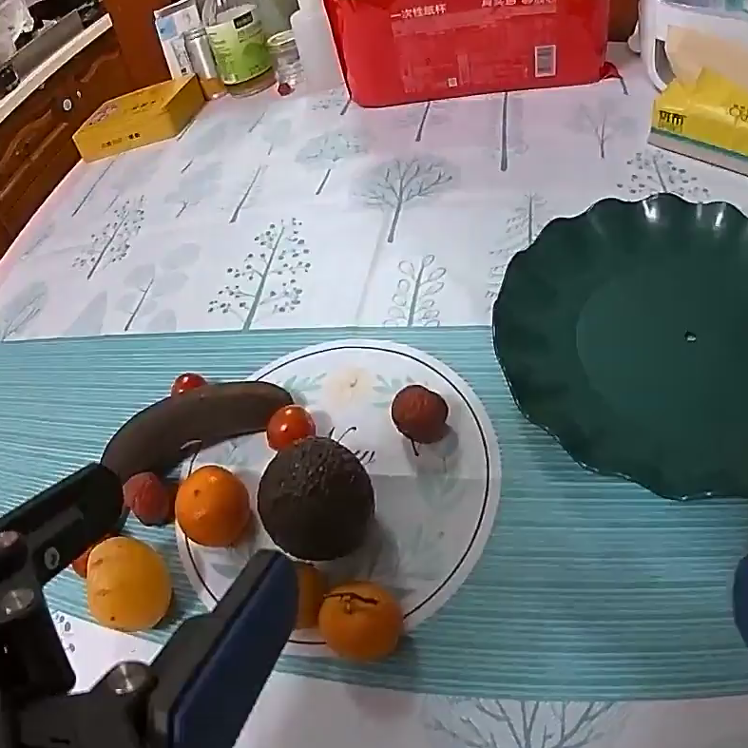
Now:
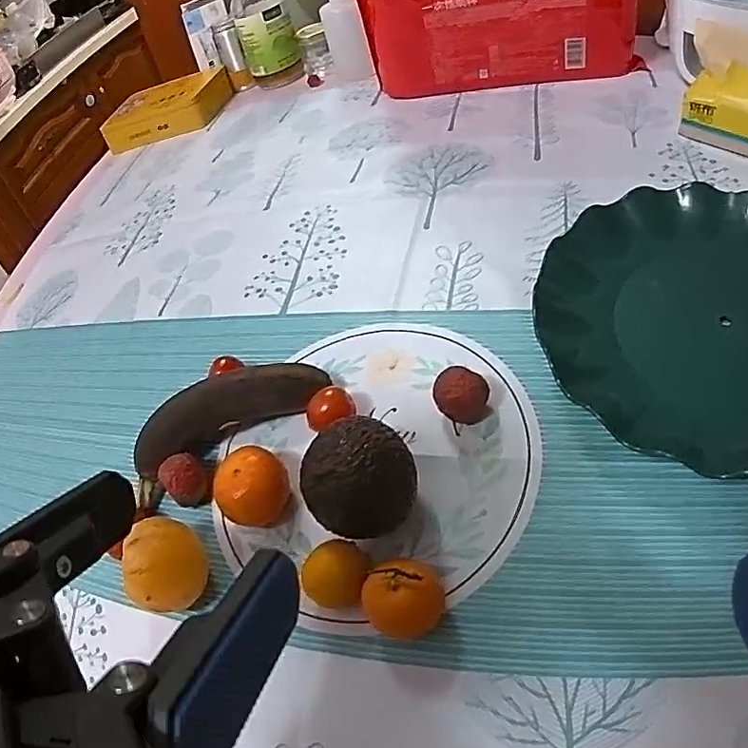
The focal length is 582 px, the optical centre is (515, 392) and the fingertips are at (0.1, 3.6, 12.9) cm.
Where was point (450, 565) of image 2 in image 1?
[409, 587]
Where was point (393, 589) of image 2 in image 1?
[350, 613]
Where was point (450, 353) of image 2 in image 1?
[409, 370]
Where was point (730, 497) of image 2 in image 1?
[692, 518]
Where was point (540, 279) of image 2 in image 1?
[501, 295]
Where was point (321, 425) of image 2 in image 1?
[281, 445]
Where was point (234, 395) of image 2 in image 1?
[196, 414]
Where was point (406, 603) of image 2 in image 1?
[363, 626]
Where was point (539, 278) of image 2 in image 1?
[500, 293]
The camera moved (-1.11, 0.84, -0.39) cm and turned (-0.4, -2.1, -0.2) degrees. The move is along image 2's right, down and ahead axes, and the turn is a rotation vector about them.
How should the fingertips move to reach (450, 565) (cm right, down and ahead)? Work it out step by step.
In image 1: (409, 587)
Lens distortion: too large to triangulate
Depth by eye ≈ 28.7 cm
Right of the camera ≈ -3.3 cm
Down from the camera ≈ 8.9 cm
From the fingertips = (right, down, depth) - fingertips = (-3.3, 8.9, 28.7) - (0.1, 3.6, 12.9) = (-3.4, 5.3, 15.8) cm
Between the fingers? no
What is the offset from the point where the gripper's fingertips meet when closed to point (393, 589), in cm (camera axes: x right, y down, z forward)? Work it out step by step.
In image 1: (350, 613)
Lens distortion: too large to triangulate
Depth by eye ≈ 25.0 cm
Right of the camera ≈ -5.5 cm
Down from the camera ≈ 9.0 cm
From the fingertips = (right, down, depth) - fingertips = (-5.5, 9.0, 25.0) - (0.1, 3.6, 12.9) = (-5.6, 5.4, 12.1) cm
Between the fingers? no
